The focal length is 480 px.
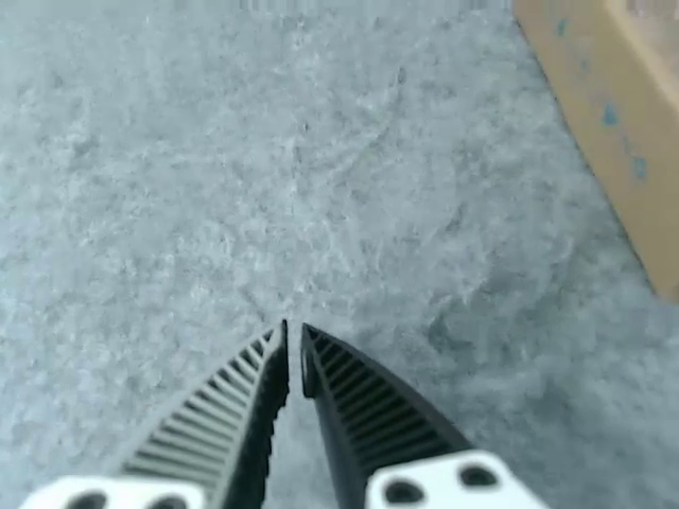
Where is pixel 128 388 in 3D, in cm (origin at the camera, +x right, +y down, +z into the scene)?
(-7.9, 5.0, 18.1)

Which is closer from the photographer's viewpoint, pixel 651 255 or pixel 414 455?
pixel 414 455

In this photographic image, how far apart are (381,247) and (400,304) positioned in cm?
2.6

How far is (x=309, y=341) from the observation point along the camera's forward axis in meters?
0.121

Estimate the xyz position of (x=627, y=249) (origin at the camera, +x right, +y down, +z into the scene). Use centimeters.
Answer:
(10.7, -0.3, 17.7)

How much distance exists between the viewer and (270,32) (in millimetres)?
265

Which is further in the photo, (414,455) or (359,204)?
(359,204)

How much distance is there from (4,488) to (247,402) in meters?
0.137

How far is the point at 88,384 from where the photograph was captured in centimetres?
18.4

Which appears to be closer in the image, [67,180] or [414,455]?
[414,455]

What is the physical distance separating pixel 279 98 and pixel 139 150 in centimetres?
7.4

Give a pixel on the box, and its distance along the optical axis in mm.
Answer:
(605, 116), 171 mm

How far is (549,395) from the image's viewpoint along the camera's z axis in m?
0.159

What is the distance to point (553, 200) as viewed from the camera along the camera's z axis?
0.191 m

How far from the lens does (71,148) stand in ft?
0.800

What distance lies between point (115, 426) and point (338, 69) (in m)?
0.190

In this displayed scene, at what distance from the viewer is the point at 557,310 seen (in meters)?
0.171

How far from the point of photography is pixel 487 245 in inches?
7.35
